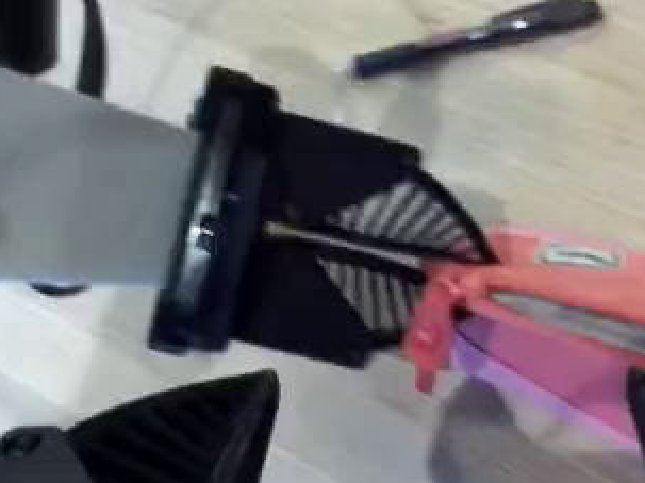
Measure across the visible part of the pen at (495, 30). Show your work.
Physical span ≈ 12.8 cm
Endpoints: (351, 67), (599, 5)
Span in pixels = √((599 - 351)² + (67 - 5)²) = 256 px
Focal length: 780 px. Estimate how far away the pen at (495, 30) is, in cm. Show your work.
Depth = focal length × physical span / span in pixels = 780 × 12.8 / 256 = 39.0 cm
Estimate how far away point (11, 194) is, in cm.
20.1
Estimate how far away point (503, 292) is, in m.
0.29
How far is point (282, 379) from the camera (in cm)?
41.2
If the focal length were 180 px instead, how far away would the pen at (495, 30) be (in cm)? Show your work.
Depth = focal length × physical span / span in pixels = 180 × 12.8 / 256 = 9.0 cm
